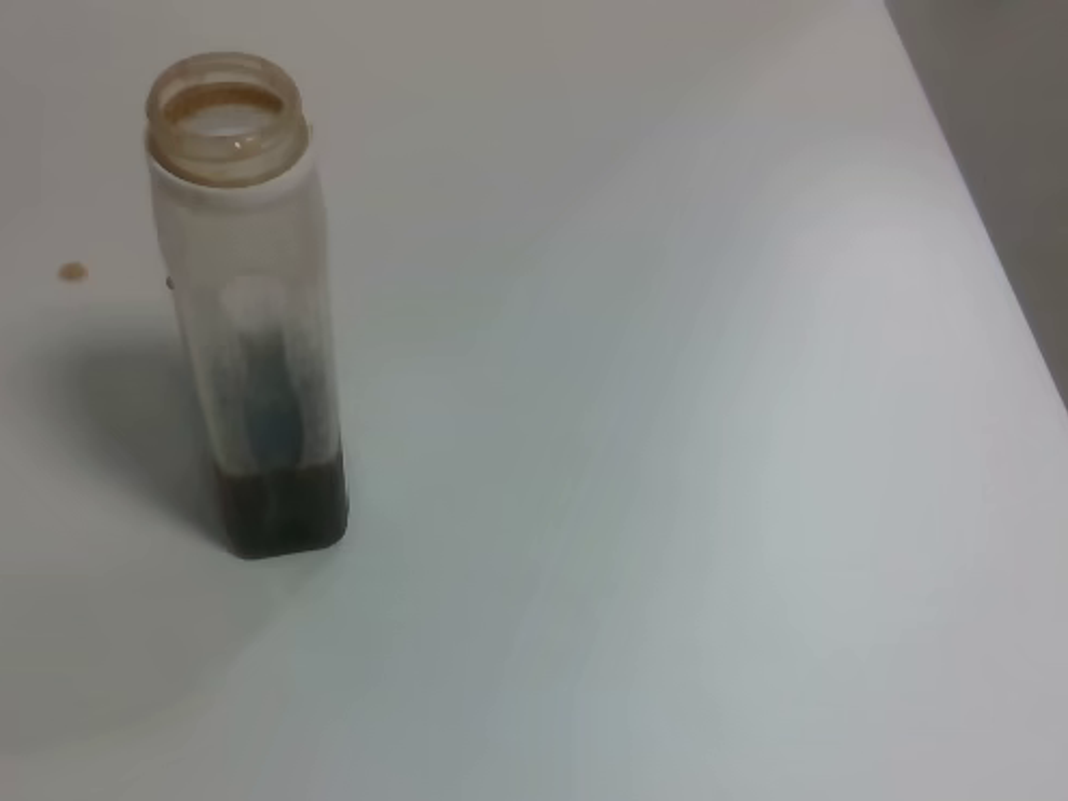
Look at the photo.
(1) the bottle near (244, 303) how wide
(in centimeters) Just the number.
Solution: 3.9
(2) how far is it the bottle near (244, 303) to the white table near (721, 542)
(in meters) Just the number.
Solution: 0.180
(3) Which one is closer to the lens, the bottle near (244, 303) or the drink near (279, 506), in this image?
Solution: bottle
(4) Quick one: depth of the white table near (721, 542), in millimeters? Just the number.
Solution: 428
